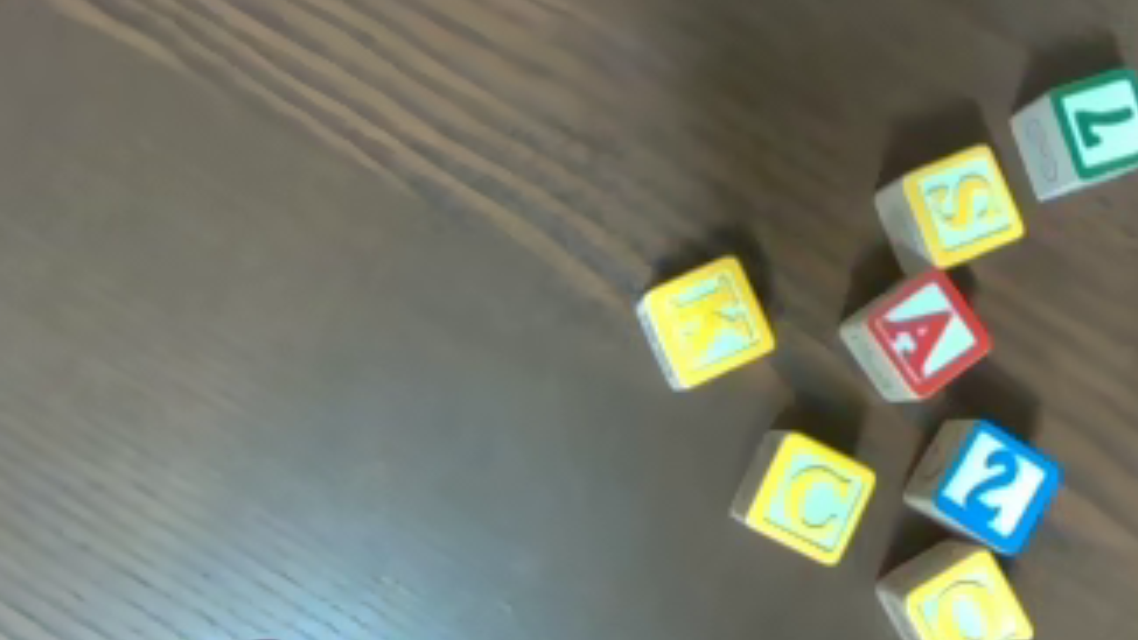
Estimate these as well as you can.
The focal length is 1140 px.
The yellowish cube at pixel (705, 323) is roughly 3.2 centimetres across.
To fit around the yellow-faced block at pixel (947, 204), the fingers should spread 3.6 centimetres.
